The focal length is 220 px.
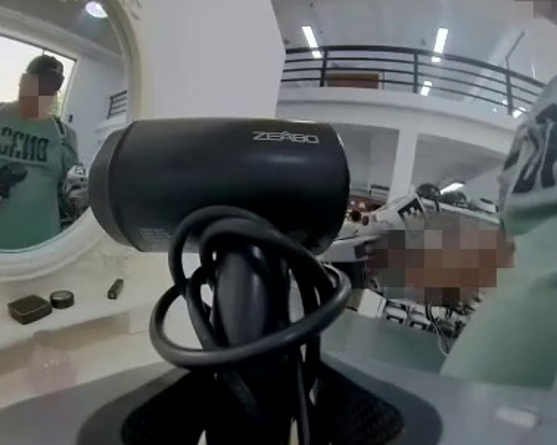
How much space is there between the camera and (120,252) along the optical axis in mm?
468

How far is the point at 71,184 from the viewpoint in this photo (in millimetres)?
366

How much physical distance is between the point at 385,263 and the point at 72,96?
681 millimetres

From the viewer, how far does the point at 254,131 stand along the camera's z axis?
105mm

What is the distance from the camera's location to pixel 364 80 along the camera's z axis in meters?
2.96

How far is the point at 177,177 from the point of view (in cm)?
9.8

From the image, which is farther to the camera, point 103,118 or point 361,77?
point 361,77

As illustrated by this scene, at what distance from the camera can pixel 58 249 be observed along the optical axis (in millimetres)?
329

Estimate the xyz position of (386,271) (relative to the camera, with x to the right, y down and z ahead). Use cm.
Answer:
(16.7, 7.2, 32.1)

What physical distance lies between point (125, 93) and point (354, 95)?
119.37 inches

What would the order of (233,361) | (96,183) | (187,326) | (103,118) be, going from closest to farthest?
(233,361) → (96,183) → (103,118) → (187,326)

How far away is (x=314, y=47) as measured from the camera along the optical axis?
3.11 metres

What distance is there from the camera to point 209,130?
104 millimetres

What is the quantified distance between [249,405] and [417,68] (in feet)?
12.78

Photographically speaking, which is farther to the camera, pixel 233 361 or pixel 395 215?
pixel 395 215

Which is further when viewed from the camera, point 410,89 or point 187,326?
point 410,89

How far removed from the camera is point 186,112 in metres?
0.63

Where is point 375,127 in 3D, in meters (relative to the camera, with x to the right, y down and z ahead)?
(1.261, -1.247, 2.748)

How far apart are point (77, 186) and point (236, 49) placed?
0.79 meters

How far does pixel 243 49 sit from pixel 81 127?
0.75 m

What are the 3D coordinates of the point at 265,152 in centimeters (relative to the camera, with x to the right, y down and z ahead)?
(-0.5, -3.3, 10.2)

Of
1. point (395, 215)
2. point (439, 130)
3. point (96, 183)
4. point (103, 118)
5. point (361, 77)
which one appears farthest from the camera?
point (361, 77)

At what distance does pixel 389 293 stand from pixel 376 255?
6.7 centimetres
